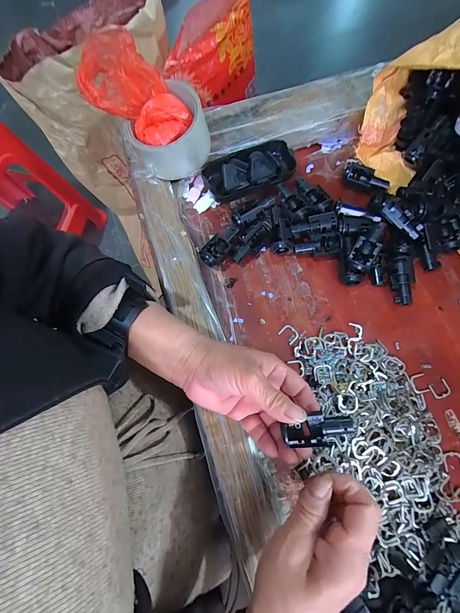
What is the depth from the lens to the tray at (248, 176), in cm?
35.4
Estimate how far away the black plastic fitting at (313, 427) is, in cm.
22.4
